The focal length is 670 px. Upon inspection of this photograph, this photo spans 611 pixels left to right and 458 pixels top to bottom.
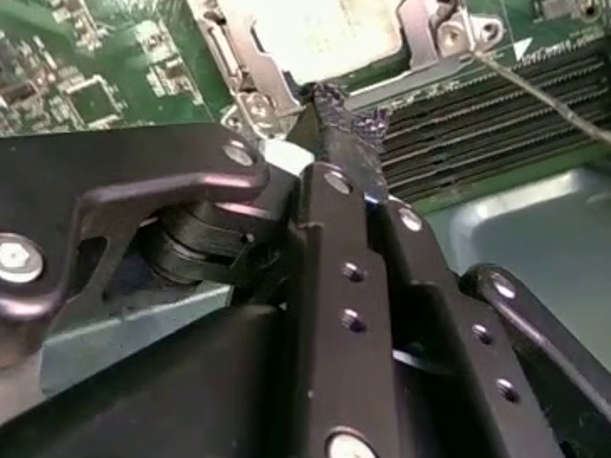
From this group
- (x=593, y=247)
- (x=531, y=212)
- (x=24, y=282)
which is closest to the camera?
(x=24, y=282)

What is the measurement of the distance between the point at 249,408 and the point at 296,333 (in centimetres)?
1.1

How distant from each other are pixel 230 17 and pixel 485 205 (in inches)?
4.67

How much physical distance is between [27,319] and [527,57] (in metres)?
0.20

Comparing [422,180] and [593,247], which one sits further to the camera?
[422,180]

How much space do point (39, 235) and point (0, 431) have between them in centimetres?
2.3

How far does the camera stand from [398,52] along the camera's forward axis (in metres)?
0.22

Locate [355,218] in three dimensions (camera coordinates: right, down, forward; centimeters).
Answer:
(0.8, -0.2, 10.8)

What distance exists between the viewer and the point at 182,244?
0.11 meters

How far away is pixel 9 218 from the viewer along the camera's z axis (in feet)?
0.24

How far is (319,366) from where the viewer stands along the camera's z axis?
0.239 feet

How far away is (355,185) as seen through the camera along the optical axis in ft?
0.40

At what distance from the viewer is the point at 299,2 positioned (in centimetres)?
20.7

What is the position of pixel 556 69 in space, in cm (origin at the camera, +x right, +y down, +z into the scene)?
(8.5, -5.4, 22.4)

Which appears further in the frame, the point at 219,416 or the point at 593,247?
the point at 593,247

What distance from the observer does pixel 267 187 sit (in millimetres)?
117

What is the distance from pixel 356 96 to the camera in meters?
0.23

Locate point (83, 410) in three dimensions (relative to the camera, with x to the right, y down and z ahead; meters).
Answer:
(-0.021, 0.017, 0.064)

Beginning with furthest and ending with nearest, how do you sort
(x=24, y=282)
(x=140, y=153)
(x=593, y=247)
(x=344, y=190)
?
(x=593, y=247) → (x=344, y=190) → (x=140, y=153) → (x=24, y=282)

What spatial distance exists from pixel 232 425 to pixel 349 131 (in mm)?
91

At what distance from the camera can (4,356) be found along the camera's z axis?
0.230 ft

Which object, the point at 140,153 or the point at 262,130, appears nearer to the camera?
the point at 140,153
